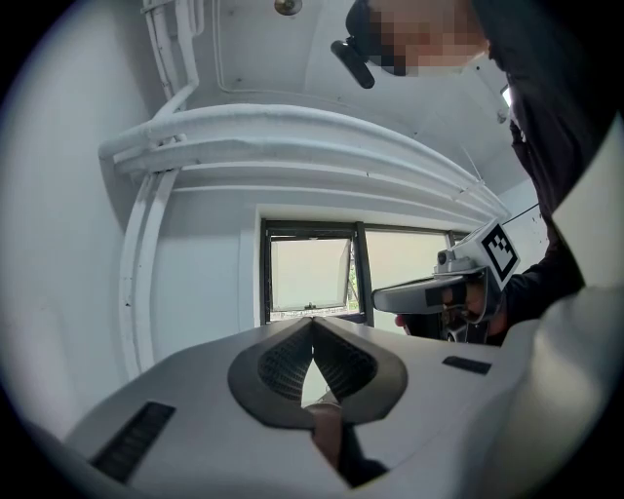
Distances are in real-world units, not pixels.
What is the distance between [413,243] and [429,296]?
1.899 metres

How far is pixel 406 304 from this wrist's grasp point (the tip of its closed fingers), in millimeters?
99

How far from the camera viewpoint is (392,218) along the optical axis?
136.4cm

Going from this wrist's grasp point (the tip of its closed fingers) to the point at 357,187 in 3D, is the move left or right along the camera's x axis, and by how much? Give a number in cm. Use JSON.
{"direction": "right", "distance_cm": 38.0}

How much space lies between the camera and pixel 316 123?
60.9 centimetres

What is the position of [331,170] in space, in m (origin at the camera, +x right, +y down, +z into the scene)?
(0.136, -0.591, 1.013)

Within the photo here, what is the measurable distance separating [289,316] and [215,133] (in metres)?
1.591

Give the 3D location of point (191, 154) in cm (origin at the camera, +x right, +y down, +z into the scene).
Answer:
(-71.7, -56.4, 63.6)

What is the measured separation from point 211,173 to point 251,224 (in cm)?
52.9

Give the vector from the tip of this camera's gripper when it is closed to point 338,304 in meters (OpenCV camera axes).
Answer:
(0.286, 0.569, 1.480)

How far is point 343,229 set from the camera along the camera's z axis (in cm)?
140.7

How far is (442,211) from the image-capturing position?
1474 millimetres

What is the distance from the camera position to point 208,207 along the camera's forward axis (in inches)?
36.14

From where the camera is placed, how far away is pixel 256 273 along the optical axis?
3.309 ft

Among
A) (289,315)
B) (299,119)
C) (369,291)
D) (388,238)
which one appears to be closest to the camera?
(299,119)

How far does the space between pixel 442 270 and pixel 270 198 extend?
106.5 centimetres

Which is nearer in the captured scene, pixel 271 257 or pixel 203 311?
pixel 203 311

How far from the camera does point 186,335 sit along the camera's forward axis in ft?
2.322

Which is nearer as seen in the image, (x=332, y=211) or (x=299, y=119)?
(x=299, y=119)

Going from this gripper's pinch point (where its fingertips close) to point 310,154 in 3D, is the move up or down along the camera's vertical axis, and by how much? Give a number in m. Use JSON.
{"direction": "up", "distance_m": 0.637}

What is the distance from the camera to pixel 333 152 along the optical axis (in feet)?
2.703

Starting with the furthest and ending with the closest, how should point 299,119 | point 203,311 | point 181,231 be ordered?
point 181,231
point 203,311
point 299,119

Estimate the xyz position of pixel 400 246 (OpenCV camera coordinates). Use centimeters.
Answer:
(102.4, -4.0, 158.0)

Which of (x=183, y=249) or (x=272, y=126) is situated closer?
(x=272, y=126)

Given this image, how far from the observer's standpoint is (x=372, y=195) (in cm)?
122.2

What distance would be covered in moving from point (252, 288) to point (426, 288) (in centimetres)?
89.5

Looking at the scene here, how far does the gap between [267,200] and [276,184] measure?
152 millimetres
